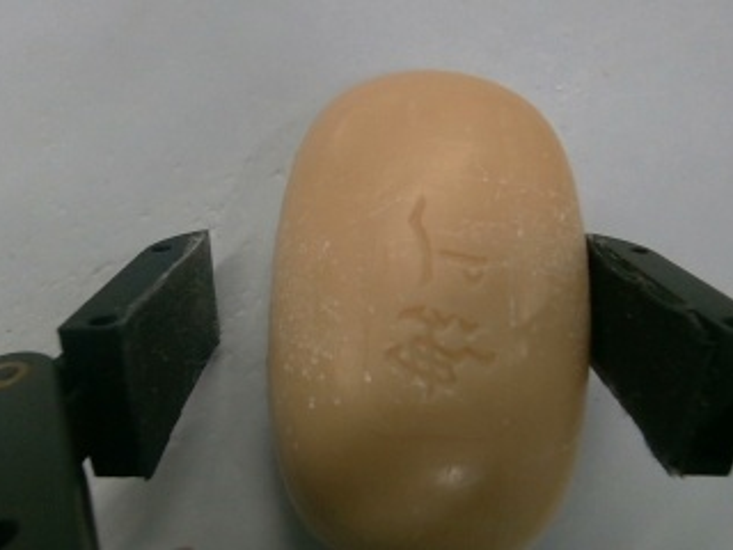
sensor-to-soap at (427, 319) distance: 2.9 inches
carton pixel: No carton in this image
